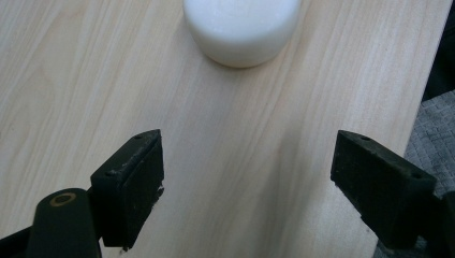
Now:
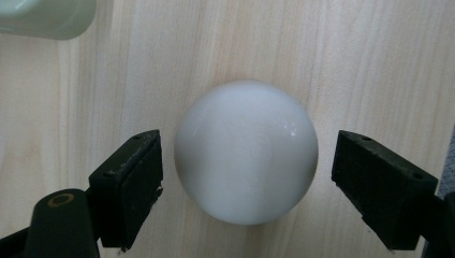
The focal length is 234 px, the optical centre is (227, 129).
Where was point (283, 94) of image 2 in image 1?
out of view
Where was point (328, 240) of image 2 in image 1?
[308, 124]
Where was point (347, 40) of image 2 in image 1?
out of view
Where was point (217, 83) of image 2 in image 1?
out of view
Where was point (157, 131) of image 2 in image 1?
on the gripper
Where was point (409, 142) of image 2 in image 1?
[397, 40]
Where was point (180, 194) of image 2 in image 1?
[181, 59]
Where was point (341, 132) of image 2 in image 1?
on the gripper
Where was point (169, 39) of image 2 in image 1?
out of view
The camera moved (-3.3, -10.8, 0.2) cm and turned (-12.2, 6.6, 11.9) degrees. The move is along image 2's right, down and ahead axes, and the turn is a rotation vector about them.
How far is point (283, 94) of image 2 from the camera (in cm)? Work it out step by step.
Same point in image 1: out of view, so can't triangulate
Depth ≈ 10.2 cm
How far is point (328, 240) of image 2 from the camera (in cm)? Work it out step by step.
Same point in image 1: (308, 124)
Lens distortion: small
Corrected for the turn = (308, 124) rotated by (12.2, -6.6, -11.9) degrees = (273, 60)
Disparity in y = 60 - 240 = -180 px
Pixels from centre = 60 - 129 = -69 px
Depth = (focal length * move down - pixels from centre * move ahead) / disparity = (234 * (-10.8) - (-69) * 0.2) / (-180) = (-2527.2 - (-13.8)) / (-180) = -2513.4 / (-180) = 14.0 cm
